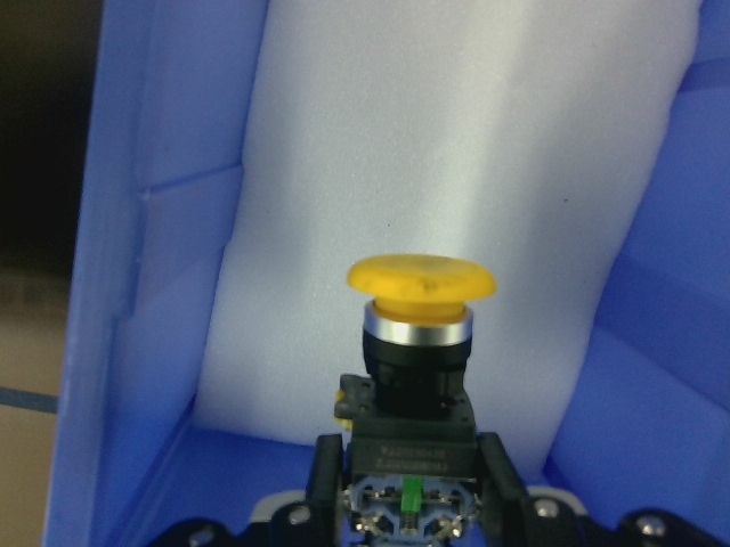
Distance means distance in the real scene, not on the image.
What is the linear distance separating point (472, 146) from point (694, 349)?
0.116 m

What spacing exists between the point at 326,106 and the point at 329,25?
0.031 metres

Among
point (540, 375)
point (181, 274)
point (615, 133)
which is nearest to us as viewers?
point (181, 274)

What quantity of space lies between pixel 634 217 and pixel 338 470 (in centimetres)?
17.7

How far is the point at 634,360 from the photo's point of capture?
221mm

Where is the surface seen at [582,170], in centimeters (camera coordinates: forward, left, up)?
(23.1, -9.4, 4.5)

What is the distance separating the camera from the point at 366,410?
0.470 feet

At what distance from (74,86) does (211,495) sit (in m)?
0.191

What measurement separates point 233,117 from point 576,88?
141 millimetres

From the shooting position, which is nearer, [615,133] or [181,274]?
[181,274]

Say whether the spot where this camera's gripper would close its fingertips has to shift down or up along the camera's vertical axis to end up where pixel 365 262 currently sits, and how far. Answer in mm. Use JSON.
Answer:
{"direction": "up", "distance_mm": 61}

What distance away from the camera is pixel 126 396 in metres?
0.149

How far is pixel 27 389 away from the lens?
0.275 m

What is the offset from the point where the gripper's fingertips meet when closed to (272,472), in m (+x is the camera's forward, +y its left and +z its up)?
(0.078, 0.055, -0.032)

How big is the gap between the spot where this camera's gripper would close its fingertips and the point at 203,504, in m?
0.100

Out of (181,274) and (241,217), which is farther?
(241,217)

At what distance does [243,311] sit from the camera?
24.1 centimetres

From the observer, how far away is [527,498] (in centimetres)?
11.7

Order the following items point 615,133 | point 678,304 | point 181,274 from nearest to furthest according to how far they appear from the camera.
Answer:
point 181,274, point 678,304, point 615,133

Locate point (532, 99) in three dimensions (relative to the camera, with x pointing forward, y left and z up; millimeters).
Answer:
(223, -69, 73)

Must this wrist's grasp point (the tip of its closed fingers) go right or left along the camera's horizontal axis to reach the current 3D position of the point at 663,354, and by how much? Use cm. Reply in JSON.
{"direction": "right", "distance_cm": 10.3}

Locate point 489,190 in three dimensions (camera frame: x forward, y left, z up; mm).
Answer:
(233, -54, 36)

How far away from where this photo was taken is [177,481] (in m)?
0.219

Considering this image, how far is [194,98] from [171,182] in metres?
0.025

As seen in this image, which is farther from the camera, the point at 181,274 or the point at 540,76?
the point at 540,76

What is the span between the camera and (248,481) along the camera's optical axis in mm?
230

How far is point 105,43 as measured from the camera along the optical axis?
11.1 centimetres
